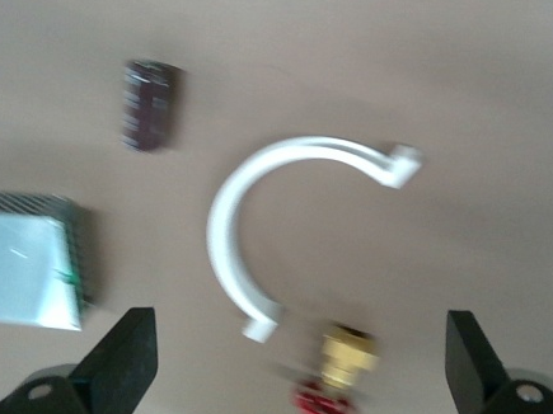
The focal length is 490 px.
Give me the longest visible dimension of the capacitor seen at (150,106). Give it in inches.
Approx. 2.6 inches.
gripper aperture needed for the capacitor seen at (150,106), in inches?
Approx. 1.6 inches.
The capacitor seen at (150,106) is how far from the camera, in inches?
Approx. 13.7 inches.
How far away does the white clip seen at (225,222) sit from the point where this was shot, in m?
Approx. 0.374 meters.
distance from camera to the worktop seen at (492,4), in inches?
Approx. 12.8 inches.
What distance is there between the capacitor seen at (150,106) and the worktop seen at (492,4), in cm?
Approx. 24.4 centimeters.
